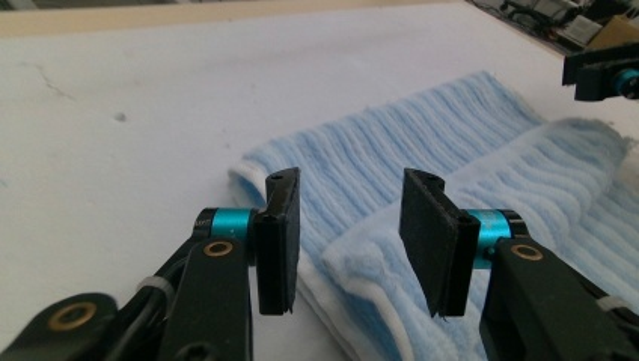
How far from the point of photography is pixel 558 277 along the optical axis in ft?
0.20

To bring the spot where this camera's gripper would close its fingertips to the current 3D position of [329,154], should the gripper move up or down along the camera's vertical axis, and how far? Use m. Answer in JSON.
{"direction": "up", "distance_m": 0.023}

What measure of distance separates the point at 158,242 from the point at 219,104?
100 mm

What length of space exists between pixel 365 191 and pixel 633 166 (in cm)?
26.5

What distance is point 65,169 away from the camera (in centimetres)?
14.8

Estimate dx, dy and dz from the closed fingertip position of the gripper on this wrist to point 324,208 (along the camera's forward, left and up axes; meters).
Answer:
(0.053, 0.007, -0.007)

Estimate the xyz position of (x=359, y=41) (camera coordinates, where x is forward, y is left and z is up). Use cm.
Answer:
(31.8, -3.9, 13.6)

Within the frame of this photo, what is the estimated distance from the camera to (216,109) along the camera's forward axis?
0.20 m

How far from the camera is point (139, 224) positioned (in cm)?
13.9

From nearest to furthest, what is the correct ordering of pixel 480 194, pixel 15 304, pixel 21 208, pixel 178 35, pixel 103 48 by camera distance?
1. pixel 15 304
2. pixel 21 208
3. pixel 480 194
4. pixel 103 48
5. pixel 178 35

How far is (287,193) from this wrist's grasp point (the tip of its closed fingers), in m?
0.04

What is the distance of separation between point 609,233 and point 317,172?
0.631ft

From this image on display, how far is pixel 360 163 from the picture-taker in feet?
0.64

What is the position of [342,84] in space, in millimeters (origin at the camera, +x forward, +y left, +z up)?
(255, -18, 75)

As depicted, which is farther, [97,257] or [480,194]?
[480,194]

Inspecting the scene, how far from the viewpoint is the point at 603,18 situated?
273.1 cm

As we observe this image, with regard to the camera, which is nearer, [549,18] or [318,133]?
[318,133]

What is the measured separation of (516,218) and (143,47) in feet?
0.80

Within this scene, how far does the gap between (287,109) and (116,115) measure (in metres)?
0.10

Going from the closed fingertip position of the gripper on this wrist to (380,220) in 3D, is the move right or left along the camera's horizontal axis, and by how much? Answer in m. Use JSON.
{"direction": "right", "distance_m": 0.021}

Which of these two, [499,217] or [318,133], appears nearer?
[499,217]

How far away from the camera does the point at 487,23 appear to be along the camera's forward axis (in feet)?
1.53

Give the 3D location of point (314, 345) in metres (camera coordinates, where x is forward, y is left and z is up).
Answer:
(0.124, 0.002, -0.063)

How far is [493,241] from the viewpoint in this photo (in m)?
0.08

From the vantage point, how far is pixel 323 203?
0.552 feet

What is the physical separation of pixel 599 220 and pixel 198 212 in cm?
24.8

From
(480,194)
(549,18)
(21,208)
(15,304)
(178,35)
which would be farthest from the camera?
(549,18)
